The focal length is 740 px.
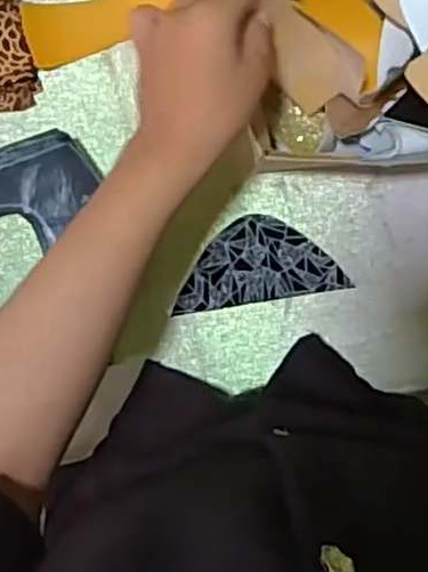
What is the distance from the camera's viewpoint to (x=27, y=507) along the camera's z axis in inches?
14.44

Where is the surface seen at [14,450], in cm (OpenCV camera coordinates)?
(-9.6, 7.9, 37.4)

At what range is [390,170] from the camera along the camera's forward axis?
1.926ft

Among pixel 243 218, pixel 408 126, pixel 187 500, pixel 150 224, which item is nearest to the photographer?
pixel 187 500

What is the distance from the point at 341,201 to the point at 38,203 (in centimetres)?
23.5

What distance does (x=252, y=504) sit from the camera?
0.305m

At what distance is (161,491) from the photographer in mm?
343

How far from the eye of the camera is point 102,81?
579 millimetres

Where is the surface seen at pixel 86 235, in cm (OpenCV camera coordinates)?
(-6.5, -2.6, 38.5)

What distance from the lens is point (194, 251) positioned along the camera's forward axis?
22.93 inches

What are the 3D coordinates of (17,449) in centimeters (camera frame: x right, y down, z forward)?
(-9.5, 7.9, 37.5)

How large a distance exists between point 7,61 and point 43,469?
31.3 cm

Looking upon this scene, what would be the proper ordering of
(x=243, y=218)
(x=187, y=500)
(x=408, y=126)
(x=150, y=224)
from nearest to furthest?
(x=187, y=500), (x=150, y=224), (x=408, y=126), (x=243, y=218)

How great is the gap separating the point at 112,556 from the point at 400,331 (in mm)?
359

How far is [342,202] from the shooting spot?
1.928ft

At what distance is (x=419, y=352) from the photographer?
1.935 feet

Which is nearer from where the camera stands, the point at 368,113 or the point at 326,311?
the point at 368,113

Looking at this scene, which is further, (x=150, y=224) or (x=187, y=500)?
(x=150, y=224)

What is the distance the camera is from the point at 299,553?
0.904 ft

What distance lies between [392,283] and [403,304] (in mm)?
19

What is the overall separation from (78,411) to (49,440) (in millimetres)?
20

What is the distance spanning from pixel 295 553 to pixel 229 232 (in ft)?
1.101

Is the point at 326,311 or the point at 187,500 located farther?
the point at 326,311
